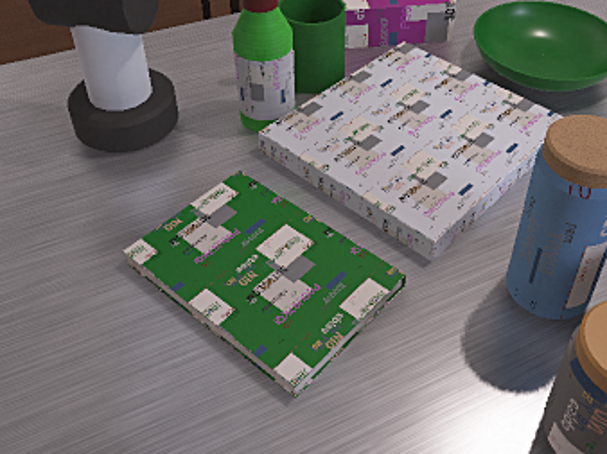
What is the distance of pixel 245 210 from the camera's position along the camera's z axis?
22.54 inches

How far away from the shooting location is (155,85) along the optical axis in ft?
2.155

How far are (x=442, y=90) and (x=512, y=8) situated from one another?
171 millimetres

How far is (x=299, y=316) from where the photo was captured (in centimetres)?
50.1

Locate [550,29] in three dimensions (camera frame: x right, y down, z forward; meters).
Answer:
(0.272, -0.217, 0.753)

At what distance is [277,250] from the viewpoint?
0.543 m

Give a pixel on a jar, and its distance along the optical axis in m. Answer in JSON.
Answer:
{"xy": [571, 214], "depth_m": 0.429}

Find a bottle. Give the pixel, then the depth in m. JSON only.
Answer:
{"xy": [263, 58], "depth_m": 0.601}

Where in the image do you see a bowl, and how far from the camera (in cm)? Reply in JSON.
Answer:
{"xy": [548, 45], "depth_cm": 74.9}

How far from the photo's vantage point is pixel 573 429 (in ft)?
1.345

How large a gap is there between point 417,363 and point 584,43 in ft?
1.442

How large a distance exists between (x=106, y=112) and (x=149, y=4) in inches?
4.11

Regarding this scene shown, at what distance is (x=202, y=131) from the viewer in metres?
0.664

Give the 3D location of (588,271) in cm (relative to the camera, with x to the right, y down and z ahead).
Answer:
(18.9, 3.0, 46.6)

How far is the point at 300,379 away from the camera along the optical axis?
468mm

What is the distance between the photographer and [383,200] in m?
0.564
